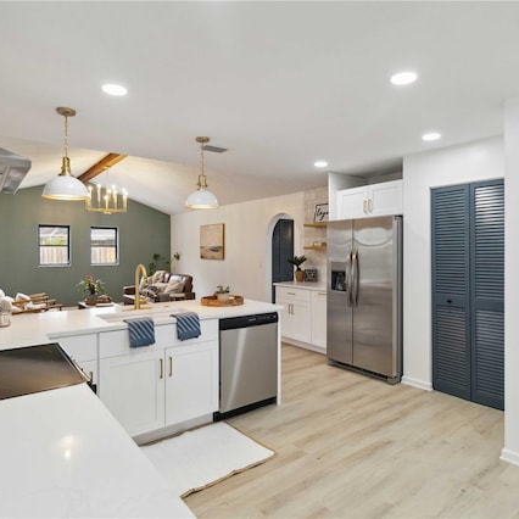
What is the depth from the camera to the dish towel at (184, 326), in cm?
287.3
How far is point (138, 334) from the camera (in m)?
2.66
